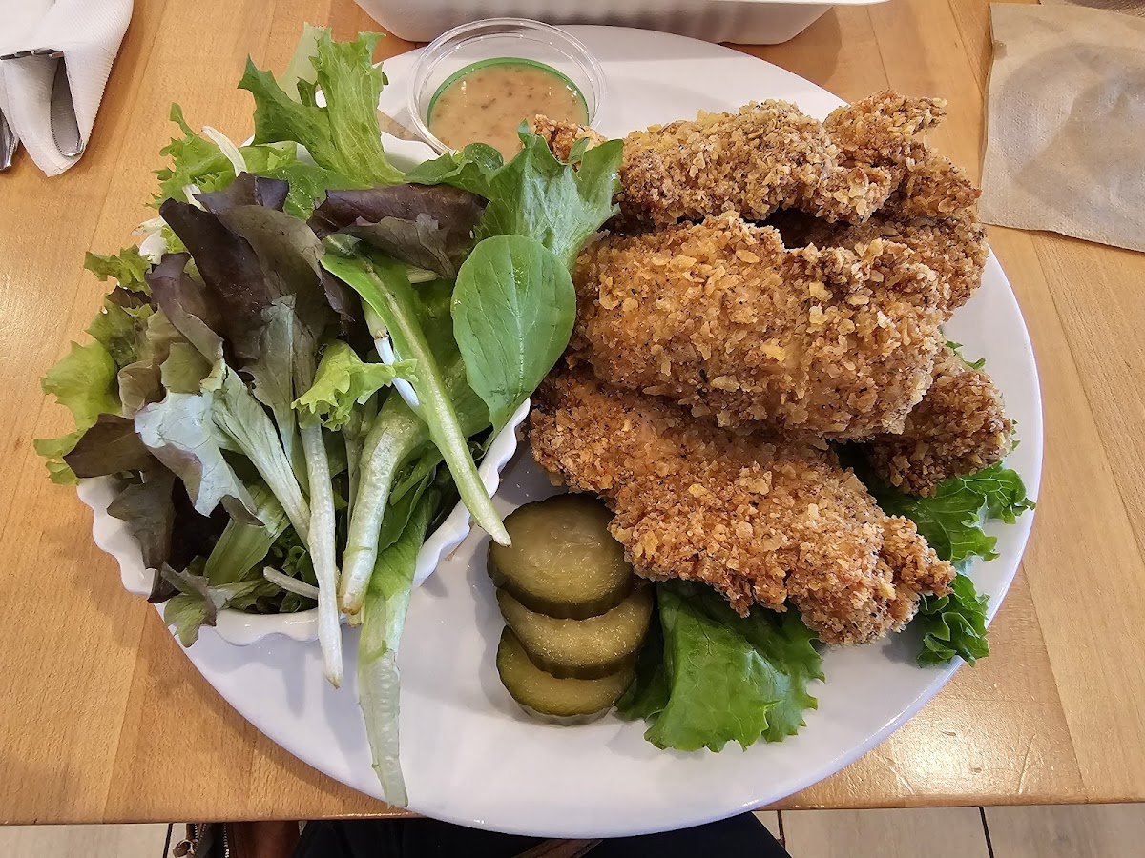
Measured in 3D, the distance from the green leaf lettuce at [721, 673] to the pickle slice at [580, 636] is 0.05 metres.
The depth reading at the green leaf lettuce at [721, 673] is 0.34 metres.
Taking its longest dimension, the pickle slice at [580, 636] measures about 0.04 metres.
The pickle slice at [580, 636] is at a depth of 0.34 metres.
